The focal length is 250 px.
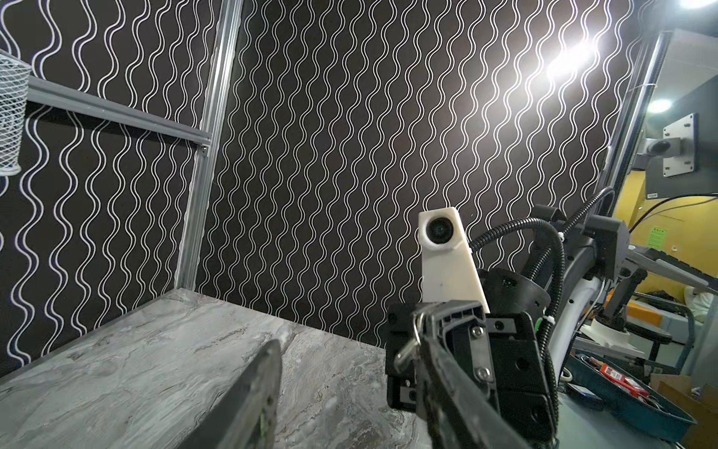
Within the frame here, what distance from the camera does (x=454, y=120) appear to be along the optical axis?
0.63 meters

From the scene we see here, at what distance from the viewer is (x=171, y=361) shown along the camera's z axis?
18.23 inches

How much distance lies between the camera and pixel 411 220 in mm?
664

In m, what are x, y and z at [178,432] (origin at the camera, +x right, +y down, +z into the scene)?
(-0.245, 0.294, 0.354)

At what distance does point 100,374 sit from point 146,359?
0.06 m

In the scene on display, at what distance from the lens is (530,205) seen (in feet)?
2.08

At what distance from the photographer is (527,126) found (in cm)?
61.6

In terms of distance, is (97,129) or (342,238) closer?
(97,129)

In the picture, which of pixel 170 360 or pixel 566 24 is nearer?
pixel 170 360

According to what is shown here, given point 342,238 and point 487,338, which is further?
point 342,238

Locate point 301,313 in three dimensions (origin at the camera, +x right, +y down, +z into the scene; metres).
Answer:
(-0.149, 0.281, 0.732)

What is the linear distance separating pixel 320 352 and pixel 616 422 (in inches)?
29.58

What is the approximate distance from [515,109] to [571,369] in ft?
2.32

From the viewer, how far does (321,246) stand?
70.5cm

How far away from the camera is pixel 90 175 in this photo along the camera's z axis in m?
0.46

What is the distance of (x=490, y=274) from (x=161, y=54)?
0.71 m

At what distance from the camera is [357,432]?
423 millimetres

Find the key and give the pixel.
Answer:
(405,353)
